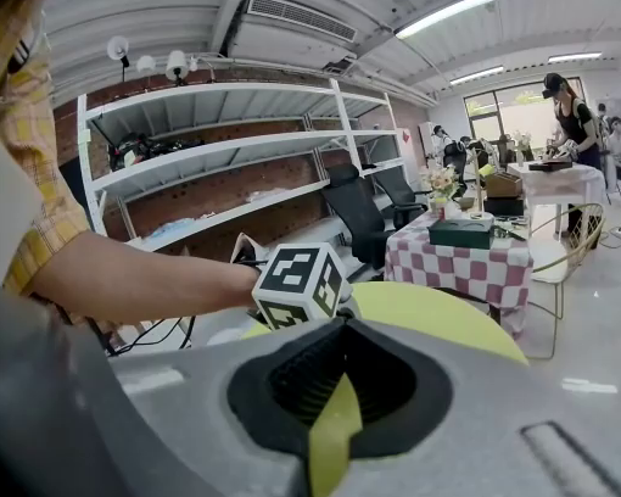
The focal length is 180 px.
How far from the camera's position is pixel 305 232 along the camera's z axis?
1902 millimetres

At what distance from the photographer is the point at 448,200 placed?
0.76 meters

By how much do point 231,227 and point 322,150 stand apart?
1410 mm

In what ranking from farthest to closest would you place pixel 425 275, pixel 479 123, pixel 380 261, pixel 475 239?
pixel 479 123, pixel 380 261, pixel 425 275, pixel 475 239

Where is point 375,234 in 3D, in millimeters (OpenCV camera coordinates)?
(401, -83, 1089)

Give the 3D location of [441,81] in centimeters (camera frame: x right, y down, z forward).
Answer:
(312.0, -415.2, 273.3)

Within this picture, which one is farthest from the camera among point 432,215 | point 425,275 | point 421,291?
point 432,215

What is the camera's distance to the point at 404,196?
1711mm

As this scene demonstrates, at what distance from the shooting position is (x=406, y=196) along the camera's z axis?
5.631 feet

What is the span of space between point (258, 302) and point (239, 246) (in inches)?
48.35

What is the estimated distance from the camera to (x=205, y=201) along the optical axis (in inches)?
63.21

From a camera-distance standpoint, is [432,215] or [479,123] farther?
[479,123]

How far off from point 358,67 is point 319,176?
1804 millimetres

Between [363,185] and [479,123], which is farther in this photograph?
[479,123]

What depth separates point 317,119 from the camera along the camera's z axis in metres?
2.06

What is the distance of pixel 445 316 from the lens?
0.989 ft

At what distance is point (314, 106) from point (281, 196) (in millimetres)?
1273

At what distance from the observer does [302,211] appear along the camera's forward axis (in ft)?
7.08

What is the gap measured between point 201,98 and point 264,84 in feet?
1.54

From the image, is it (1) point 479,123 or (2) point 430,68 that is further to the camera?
(1) point 479,123

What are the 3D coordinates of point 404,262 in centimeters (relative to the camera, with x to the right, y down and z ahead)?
(46.3, 7.8, 84.0)

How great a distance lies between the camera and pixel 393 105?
305.6cm

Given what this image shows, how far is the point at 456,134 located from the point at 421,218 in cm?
528.0
